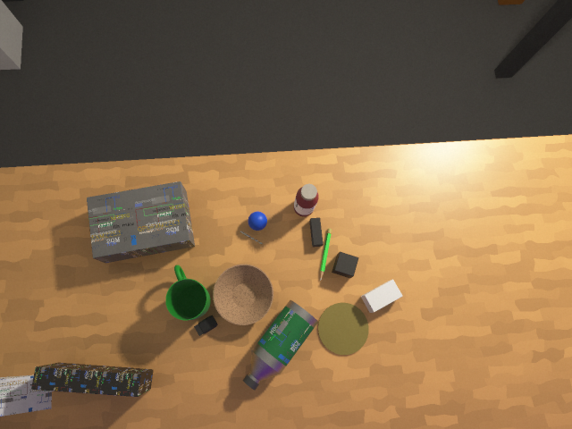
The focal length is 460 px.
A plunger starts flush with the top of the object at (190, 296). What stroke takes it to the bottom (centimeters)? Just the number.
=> 9
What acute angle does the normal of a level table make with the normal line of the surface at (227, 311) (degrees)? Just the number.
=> 47
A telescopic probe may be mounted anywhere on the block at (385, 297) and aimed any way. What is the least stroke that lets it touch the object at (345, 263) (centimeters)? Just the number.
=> 4
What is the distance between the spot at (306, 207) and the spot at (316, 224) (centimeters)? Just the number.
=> 6
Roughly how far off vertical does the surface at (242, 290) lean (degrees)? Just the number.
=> 90
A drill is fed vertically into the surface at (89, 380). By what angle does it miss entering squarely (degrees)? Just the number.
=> 0
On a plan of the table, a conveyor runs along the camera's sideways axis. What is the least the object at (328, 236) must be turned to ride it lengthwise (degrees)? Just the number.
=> 79
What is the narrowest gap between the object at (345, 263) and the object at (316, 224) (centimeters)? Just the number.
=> 4
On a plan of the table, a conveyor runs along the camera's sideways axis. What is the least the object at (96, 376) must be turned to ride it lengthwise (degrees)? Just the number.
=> 4
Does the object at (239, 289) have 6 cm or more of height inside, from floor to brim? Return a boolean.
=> False
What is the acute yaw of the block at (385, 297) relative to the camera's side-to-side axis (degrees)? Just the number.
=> 28
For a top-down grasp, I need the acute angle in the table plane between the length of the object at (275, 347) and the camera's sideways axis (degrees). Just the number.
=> 52
